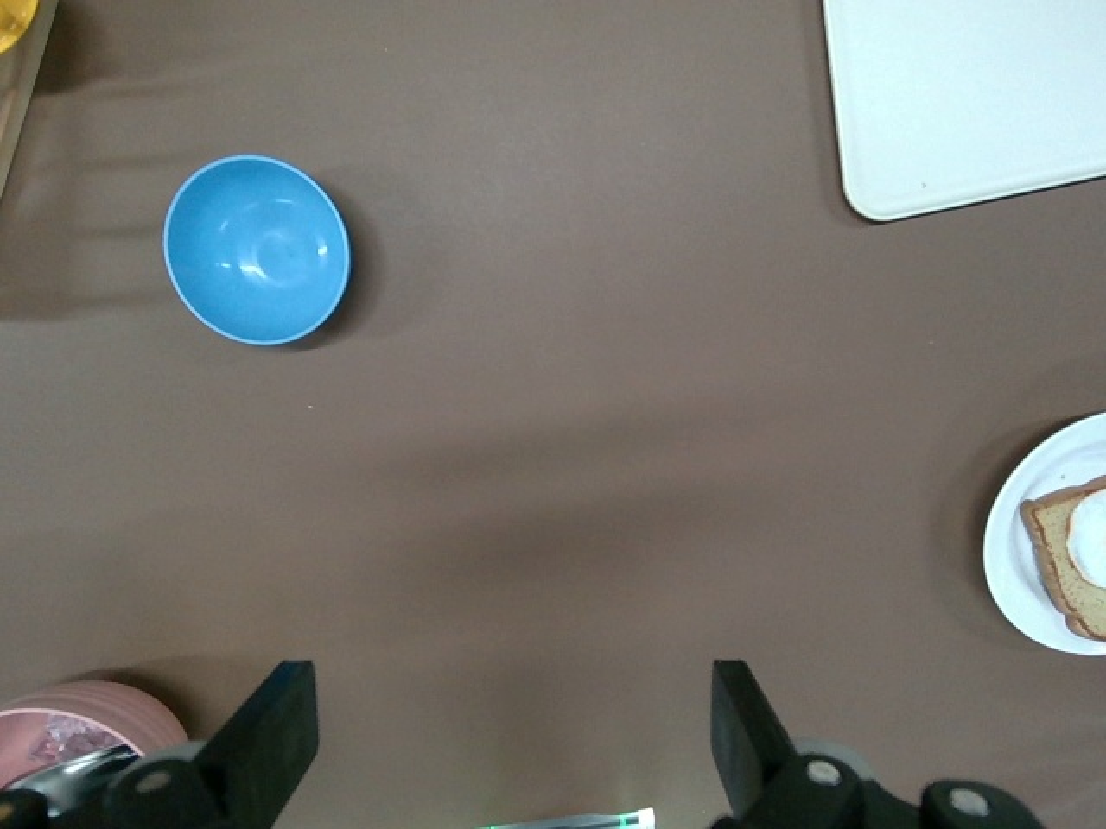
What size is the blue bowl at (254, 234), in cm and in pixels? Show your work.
Actual size ~ 13.5 cm
Edges: (193, 312), (319, 186)
Size in pixels = sqrt((319 - 193)**2 + (312 - 186)**2) = 178 px
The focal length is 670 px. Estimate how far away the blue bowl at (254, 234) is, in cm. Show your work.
Distance from the camera = focal length * actual size / size in pixels = 670 * 13.5 / 178 = 50.8 cm
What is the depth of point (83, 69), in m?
0.510
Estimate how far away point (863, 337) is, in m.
0.556
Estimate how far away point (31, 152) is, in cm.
52.1
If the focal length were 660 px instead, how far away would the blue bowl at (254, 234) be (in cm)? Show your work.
Distance from the camera = focal length * actual size / size in pixels = 660 * 13.5 / 178 = 50.1 cm
